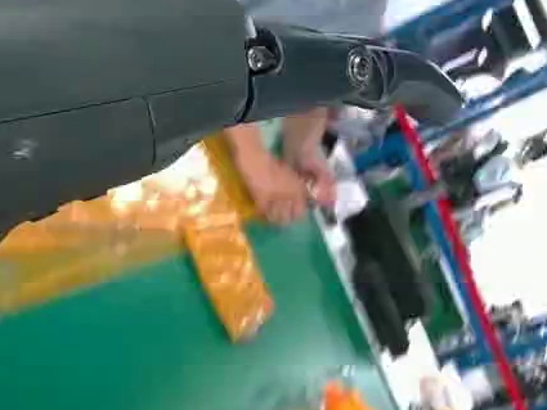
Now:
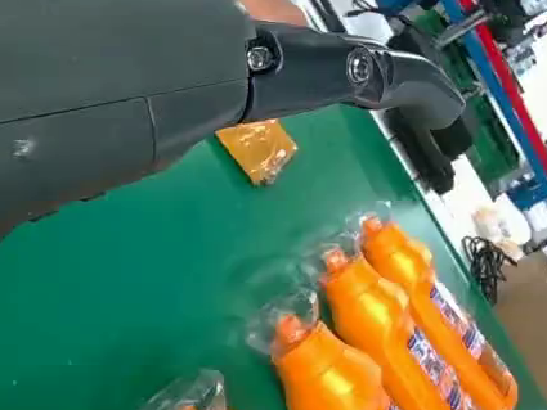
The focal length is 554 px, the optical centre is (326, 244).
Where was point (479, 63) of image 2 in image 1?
[434, 227]
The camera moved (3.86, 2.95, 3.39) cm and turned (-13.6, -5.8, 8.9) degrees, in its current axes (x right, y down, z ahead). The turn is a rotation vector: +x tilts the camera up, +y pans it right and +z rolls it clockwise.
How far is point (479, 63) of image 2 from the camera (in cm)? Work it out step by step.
In image 1: (434, 227)
Lens distortion: small
Corrected for the turn = (434, 227) rotated by (13.6, 5.8, -8.9) degrees = (484, 67)
Disparity in x = 484 − 479 = 5 px, too small to triangulate
Estimated depth ≈ 238.9 cm
